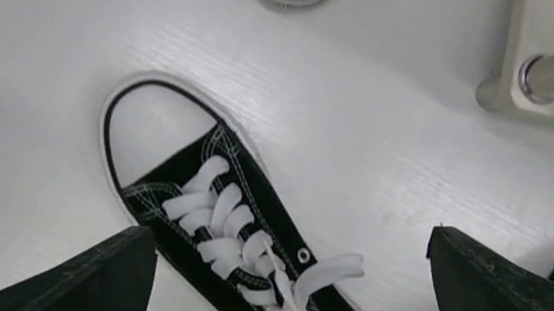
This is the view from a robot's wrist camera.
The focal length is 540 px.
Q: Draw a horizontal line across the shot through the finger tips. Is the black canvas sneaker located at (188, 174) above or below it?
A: Above.
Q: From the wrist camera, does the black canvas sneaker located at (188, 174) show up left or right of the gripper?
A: Left.
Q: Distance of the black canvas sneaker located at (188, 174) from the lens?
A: 30.9 centimeters.
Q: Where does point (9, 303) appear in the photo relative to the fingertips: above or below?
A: Below.
